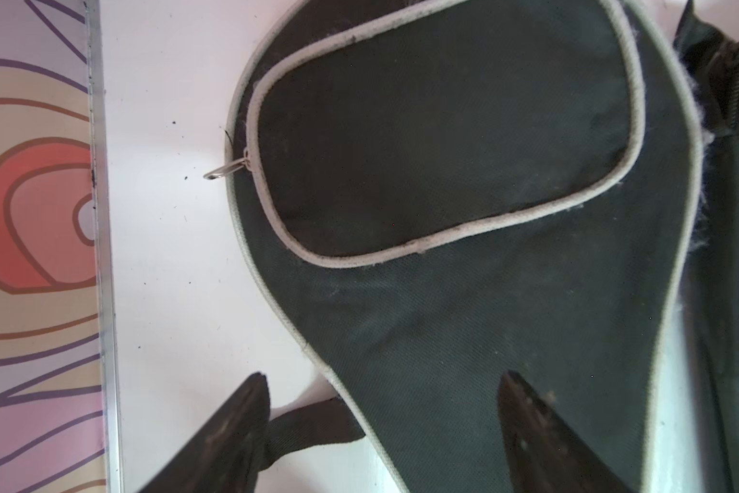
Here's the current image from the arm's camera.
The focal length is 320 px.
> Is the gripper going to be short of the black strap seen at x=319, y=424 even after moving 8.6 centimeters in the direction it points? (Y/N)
N.
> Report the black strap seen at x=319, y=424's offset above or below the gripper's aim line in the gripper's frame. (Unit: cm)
9.6 centimeters down.
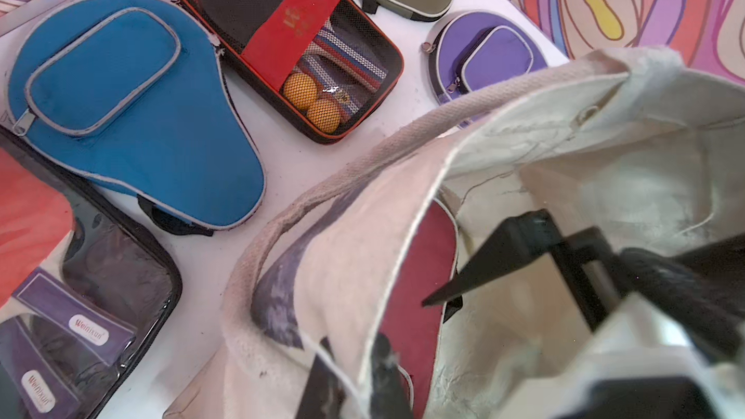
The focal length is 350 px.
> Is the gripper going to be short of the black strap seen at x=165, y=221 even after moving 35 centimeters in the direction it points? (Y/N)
N.
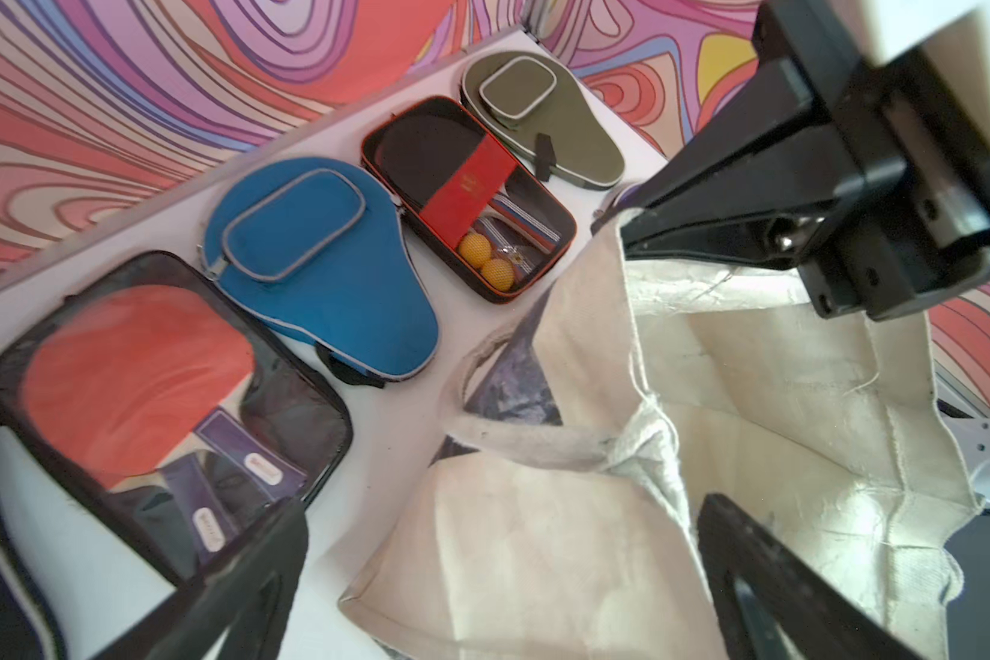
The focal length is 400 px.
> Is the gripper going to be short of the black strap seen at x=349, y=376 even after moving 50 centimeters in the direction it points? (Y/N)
N.
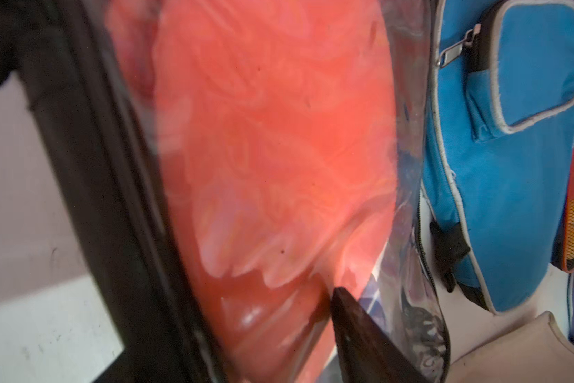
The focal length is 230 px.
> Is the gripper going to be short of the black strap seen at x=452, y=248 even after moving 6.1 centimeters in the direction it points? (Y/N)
Y.
